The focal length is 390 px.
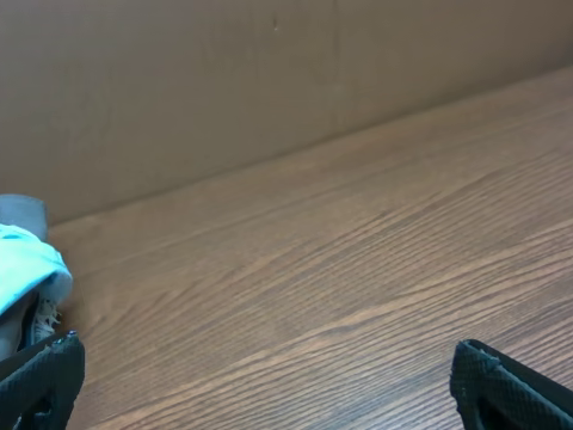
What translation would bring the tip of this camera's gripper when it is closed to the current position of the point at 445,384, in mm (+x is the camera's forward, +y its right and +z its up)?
(170, 112, -80)

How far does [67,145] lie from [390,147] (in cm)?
47.4

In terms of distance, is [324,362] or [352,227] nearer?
[324,362]

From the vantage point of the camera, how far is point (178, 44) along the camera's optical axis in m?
0.511

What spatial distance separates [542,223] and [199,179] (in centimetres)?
46.2

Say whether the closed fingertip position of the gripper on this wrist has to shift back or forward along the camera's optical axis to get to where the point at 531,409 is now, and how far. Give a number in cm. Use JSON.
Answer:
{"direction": "back", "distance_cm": 2.6}

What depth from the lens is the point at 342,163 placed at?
1.951 ft

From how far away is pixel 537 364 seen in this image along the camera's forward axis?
0.876 ft

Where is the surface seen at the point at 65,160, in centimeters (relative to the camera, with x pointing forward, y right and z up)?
(52.8, -31.0, 7.6)

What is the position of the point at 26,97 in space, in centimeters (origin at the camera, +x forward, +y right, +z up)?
(47.2, -32.7, 14.8)

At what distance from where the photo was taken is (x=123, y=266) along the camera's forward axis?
1.455 feet

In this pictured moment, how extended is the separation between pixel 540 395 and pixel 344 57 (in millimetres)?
623

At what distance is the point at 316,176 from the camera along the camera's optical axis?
22.36 inches

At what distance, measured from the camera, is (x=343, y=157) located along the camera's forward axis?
2.009 feet

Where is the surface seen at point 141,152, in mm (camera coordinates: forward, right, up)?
(564, -214, 92)

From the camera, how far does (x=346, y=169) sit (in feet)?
1.889

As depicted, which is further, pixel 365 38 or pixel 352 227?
pixel 365 38

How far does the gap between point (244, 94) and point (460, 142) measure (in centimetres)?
33.3

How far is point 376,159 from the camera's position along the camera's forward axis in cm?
58.8

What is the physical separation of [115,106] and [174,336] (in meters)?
0.340

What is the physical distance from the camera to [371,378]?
0.906 ft

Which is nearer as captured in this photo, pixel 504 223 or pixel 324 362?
pixel 324 362

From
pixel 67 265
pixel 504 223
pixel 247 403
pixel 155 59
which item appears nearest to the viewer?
pixel 247 403

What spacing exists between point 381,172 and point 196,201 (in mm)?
266

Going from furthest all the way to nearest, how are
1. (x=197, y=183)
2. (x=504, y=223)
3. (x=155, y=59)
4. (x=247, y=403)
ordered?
1. (x=197, y=183)
2. (x=155, y=59)
3. (x=504, y=223)
4. (x=247, y=403)

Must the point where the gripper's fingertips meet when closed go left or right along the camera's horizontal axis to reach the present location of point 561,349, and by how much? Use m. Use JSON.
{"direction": "right", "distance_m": 0.196}

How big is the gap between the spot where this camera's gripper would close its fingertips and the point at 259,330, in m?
0.244
